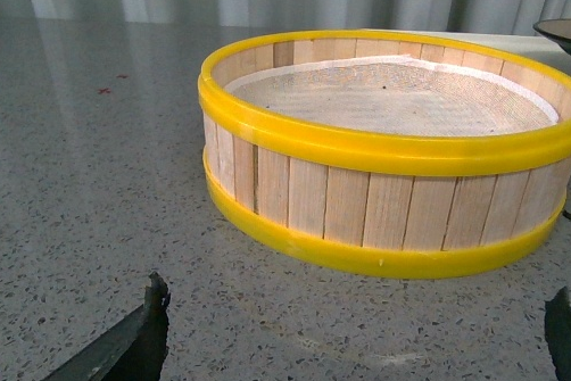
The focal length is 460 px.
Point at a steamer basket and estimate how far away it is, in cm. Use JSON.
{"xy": [342, 198], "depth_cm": 18.9}
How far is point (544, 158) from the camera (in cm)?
18.8
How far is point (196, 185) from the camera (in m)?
0.268
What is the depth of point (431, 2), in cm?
70.0
